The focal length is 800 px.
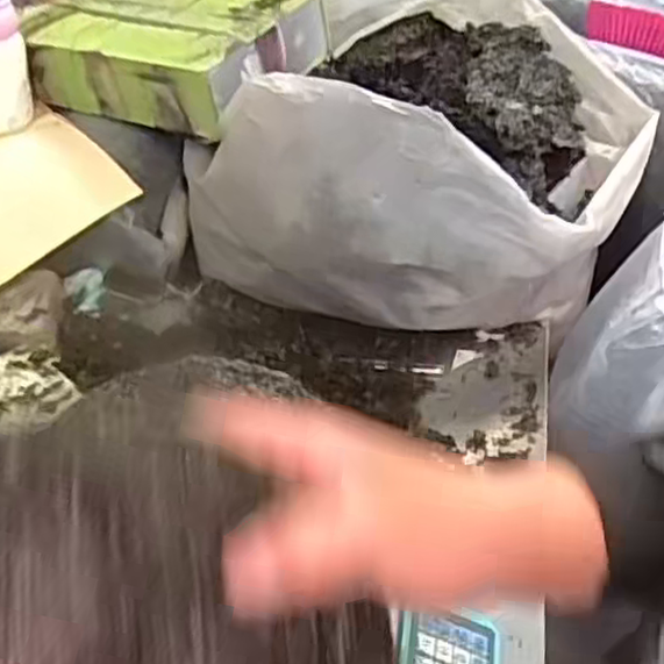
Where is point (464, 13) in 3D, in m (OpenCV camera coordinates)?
(0.196, -0.462, 1.170)

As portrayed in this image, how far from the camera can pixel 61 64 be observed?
1.09 m

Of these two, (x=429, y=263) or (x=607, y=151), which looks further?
(x=607, y=151)

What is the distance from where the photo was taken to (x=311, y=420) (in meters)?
0.27

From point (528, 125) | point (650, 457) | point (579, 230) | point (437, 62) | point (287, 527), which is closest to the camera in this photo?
point (287, 527)

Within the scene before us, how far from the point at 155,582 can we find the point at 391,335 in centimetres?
73.8

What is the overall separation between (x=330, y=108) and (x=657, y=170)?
493 mm

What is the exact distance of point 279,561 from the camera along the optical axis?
9.00 inches

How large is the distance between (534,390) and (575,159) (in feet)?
0.95

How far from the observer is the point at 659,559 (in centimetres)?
28.0

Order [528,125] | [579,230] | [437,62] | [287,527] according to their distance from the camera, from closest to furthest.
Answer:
[287,527] → [579,230] → [528,125] → [437,62]

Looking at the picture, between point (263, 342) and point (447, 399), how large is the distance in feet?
0.73

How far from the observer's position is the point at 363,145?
0.83 meters

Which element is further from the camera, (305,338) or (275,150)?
(305,338)

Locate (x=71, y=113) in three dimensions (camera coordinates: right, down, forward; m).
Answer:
(-0.345, -0.292, 1.144)

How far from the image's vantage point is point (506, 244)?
0.81 metres

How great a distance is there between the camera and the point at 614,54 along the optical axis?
1.22 meters

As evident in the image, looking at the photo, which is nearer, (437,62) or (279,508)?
(279,508)

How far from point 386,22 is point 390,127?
1.334ft

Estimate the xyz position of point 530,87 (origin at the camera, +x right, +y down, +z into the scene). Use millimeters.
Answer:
(255, -309, 1005)

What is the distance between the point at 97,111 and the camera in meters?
1.11

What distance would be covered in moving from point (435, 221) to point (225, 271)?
32.0 cm

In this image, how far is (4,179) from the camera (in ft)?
3.24
